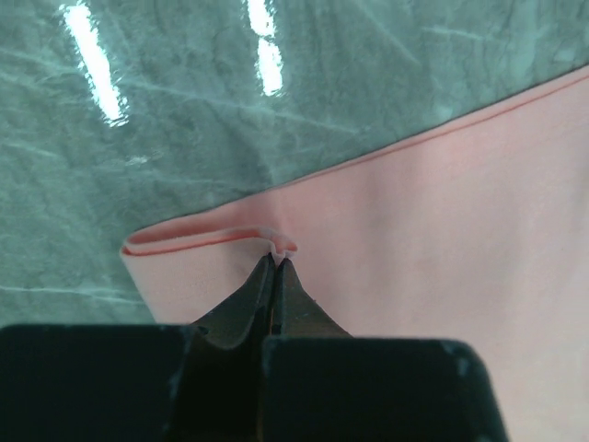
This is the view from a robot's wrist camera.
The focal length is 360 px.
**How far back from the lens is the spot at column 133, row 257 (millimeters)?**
The camera is 172mm from the spot at column 133, row 257.

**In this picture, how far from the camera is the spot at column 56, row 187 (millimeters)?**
The depth is 154mm.

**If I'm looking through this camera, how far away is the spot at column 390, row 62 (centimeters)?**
Somewhere near 15.9cm.

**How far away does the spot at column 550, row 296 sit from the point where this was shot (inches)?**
It's 9.4in away.

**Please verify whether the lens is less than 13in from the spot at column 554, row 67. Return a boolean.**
True

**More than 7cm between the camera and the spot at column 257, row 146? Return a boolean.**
True

